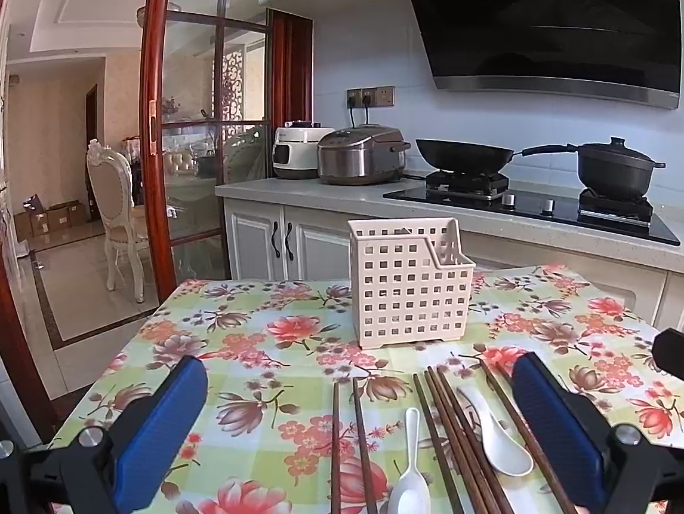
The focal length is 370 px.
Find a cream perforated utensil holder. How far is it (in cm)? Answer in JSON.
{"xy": [410, 280], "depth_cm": 43.6}
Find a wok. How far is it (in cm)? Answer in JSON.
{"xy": [463, 155], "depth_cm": 99.0}
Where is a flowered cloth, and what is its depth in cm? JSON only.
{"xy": [266, 339], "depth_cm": 47.9}
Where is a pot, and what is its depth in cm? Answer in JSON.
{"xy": [618, 169], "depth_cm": 74.8}
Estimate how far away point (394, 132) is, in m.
1.339
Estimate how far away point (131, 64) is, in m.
3.865
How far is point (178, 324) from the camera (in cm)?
50.7
